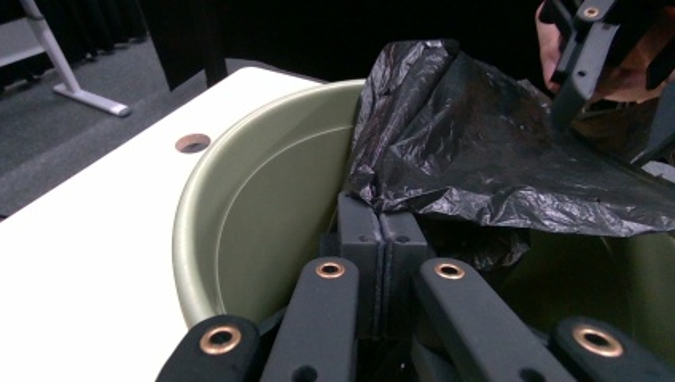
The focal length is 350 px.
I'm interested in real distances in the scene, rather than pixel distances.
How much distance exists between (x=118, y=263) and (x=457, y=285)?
37.6 centimetres

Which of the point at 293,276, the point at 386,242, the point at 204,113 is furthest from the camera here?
the point at 204,113

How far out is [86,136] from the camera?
153.3 centimetres

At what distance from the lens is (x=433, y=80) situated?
162mm

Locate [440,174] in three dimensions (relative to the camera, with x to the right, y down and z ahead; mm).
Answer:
(37, -6, 121)

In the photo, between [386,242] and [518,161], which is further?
[518,161]

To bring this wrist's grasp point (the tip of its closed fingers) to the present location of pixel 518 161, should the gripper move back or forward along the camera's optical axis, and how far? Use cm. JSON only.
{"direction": "forward", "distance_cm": 2.5}

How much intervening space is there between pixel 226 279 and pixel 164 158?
0.359 metres

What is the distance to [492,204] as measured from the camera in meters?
0.106

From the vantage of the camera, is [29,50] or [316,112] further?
[29,50]

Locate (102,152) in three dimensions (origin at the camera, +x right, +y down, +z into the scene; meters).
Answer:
(-0.988, -0.163, 1.449)

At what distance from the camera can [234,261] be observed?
182 mm

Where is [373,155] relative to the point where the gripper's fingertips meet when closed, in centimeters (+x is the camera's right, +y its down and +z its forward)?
(0.3, -2.0, 1.6)

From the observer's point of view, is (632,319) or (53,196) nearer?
(632,319)

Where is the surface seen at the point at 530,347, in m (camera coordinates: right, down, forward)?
(0.029, 0.024, 0.051)

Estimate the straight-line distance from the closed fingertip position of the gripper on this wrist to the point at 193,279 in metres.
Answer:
0.065

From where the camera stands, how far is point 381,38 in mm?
1249

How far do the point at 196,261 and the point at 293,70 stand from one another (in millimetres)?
1571

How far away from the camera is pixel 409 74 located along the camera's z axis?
0.164m

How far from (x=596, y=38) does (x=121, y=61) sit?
8.259 feet

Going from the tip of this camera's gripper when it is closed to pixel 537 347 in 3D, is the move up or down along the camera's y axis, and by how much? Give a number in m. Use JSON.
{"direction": "down", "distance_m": 0.017}

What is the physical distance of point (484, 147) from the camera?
14.5 cm

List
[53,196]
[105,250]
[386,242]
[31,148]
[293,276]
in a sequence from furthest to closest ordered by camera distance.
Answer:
1. [31,148]
2. [53,196]
3. [105,250]
4. [293,276]
5. [386,242]

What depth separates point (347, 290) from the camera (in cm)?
6.5

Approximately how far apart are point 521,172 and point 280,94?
0.526 meters

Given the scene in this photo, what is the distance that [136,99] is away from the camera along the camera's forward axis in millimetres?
1768

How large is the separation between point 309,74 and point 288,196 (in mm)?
1419
